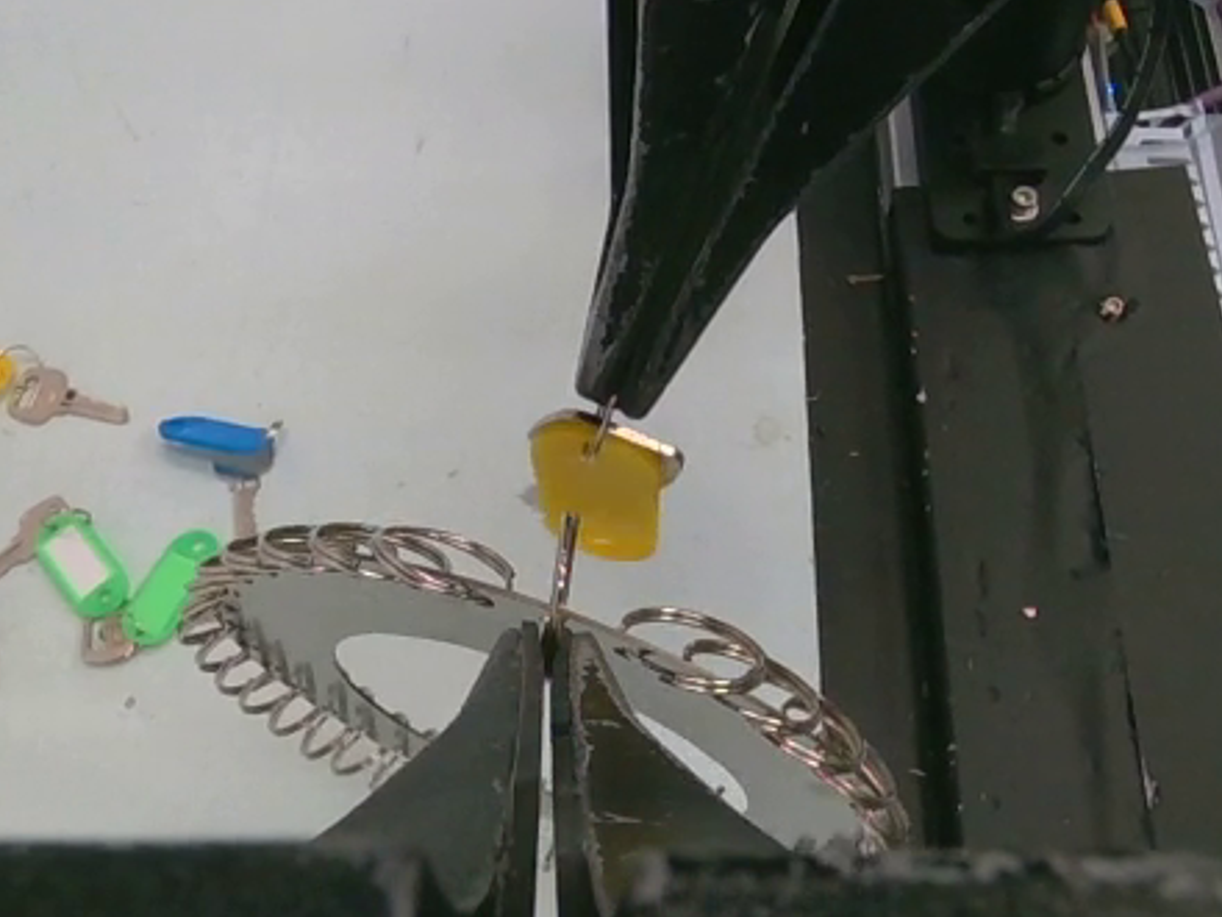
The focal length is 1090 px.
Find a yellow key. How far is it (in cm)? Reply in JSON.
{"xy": [609, 482], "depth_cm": 16.5}
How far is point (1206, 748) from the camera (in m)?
0.355
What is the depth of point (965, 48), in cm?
43.3
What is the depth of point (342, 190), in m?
0.478
